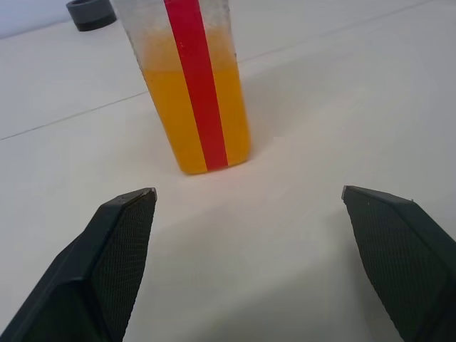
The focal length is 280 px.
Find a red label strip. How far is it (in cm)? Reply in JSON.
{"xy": [184, 12], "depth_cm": 10.7}
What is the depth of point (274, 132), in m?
0.17
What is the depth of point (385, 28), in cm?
24.6
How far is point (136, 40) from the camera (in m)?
0.11
